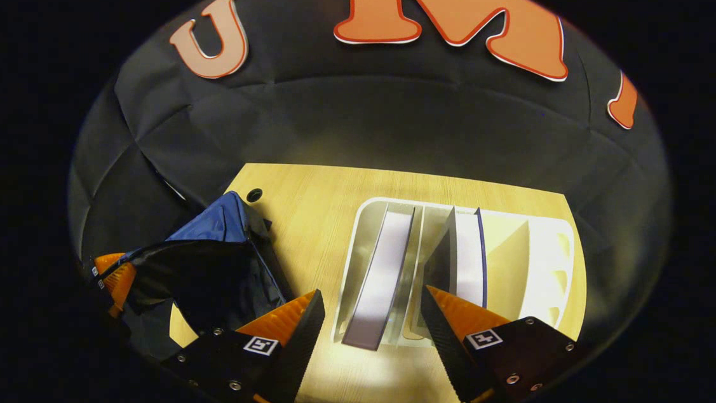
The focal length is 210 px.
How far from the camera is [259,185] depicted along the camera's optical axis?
0.59 meters

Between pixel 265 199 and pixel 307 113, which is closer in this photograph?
pixel 307 113

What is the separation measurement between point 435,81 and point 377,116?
0.467ft

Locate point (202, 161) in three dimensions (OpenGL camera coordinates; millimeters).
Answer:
(-564, 168, -567)

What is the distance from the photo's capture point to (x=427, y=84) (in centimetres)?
26.7

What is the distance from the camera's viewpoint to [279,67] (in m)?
0.27

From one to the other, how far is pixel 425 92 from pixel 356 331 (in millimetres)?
378

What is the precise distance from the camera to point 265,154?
0.57 metres

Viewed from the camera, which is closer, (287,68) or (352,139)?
(287,68)

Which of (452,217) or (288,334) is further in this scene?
(452,217)

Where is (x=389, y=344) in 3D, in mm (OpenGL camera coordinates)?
(55, -297, -286)

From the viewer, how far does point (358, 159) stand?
0.53 meters

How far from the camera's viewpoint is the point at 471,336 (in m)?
0.06

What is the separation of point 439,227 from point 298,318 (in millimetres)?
249

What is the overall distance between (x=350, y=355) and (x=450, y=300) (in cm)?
32.0

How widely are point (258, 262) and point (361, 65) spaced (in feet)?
1.43

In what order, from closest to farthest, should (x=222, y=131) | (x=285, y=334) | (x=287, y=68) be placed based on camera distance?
1. (x=285, y=334)
2. (x=287, y=68)
3. (x=222, y=131)

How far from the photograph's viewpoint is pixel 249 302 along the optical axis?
310mm

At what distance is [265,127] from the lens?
451mm

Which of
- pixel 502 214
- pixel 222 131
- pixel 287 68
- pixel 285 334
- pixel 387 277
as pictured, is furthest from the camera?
pixel 222 131

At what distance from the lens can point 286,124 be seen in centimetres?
43.5

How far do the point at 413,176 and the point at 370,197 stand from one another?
0.14m

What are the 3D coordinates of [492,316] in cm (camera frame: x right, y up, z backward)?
(7.6, -7.4, -7.9)
